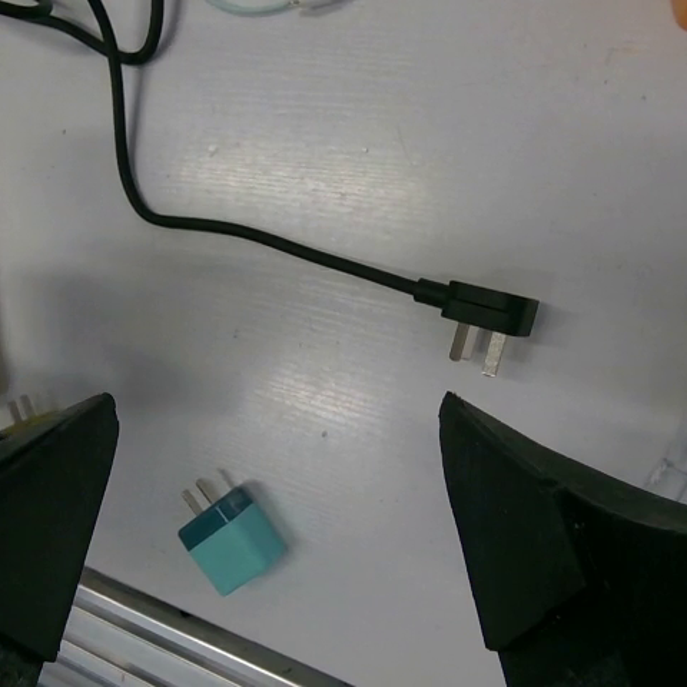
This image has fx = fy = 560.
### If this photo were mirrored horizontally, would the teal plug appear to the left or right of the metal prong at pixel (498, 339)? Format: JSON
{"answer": "right"}

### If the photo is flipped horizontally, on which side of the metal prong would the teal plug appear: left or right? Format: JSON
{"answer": "right"}

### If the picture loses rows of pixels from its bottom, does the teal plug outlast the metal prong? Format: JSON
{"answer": "no"}

